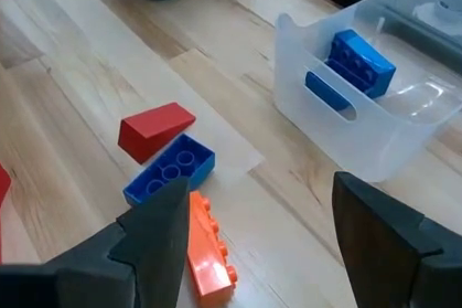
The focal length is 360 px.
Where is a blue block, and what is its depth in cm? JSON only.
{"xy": [171, 167], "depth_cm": 25.8}
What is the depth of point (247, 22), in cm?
40.6
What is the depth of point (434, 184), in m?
0.278
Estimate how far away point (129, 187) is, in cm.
24.4
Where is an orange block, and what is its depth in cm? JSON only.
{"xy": [207, 245], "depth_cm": 21.2}
